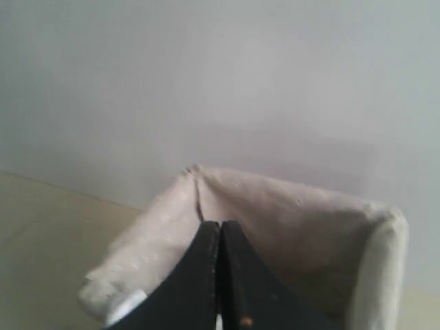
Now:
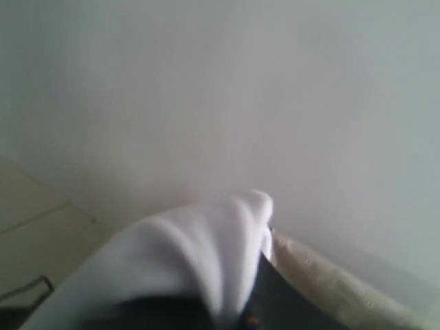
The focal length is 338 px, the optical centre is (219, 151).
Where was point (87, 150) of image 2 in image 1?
[64, 139]
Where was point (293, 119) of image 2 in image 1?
[216, 37]
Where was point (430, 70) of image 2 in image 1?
out of view
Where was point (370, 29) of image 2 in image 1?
out of view
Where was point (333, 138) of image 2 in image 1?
[257, 41]
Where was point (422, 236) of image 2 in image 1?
[370, 105]
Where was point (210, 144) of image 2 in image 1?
[158, 91]
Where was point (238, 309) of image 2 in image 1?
on the gripper
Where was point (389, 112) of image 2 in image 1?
out of view
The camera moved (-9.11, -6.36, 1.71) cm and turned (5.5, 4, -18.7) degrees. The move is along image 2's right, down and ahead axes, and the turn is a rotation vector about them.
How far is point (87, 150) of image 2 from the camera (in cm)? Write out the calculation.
In image 1: (64, 139)
Lens distortion: small
Corrected for the turn = (64, 139) rotated by (-5.5, -4, 18.7) degrees = (43, 117)
Shift in x = 43 - 87 = -44 px
Pixels from centre = 43 - 219 = -176 px
Depth = (focal length * move right - pixels from centre * move ahead) / shift = (338 * (-9.11) - (-176) * 1.71) / (-44) = (-3079.18 - (-300.96)) / (-44) = -2778.22 / (-44) = 63.1 cm
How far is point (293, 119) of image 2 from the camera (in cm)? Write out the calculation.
In image 1: (216, 37)
Lens distortion: small
Corrected for the turn = (216, 37) rotated by (-5.5, -4, 18.7) degrees = (224, 73)
Shift in x = 224 - 293 = -69 px
Pixels from centre = 224 - 219 = 5 px
Depth = (focal length * move right - pixels from centre * move ahead) / shift = (338 * (-9.11) - 5 * 1.71) / (-69) = (-3079.18 - 8.55) / (-69) = -3087.73 / (-69) = 44.7 cm
